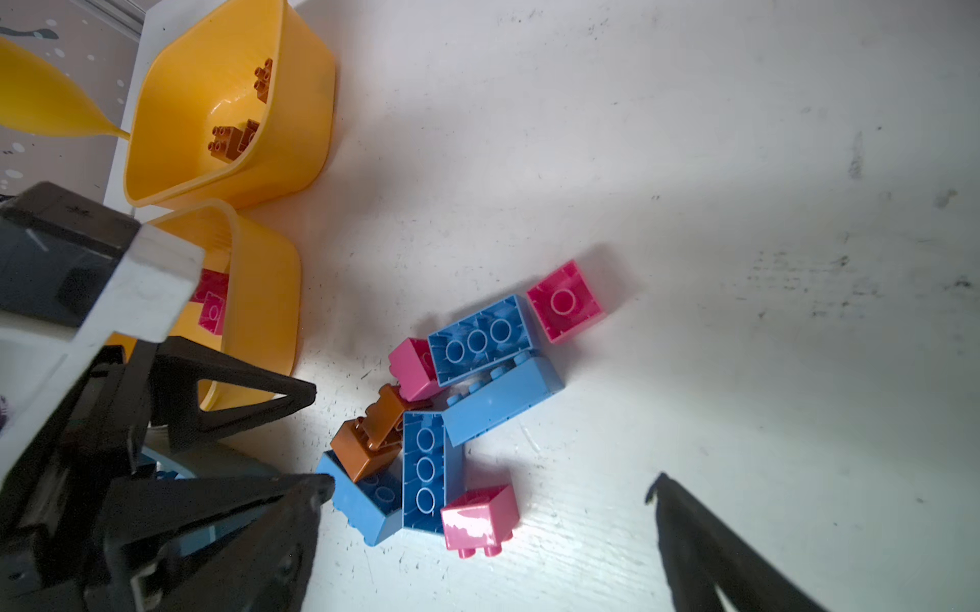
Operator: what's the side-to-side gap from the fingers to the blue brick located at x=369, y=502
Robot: 7.3 centimeters left, roughly.
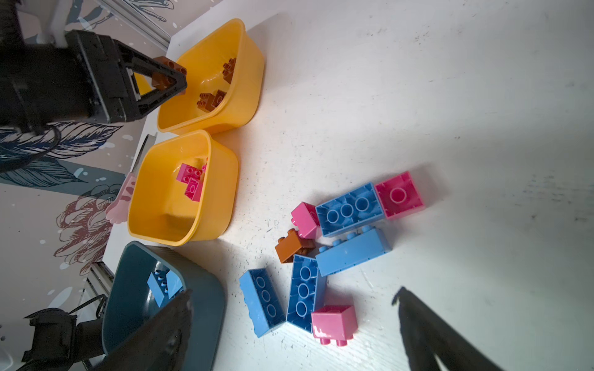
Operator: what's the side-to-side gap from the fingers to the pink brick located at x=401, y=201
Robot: 9.0 centimeters right, roughly.
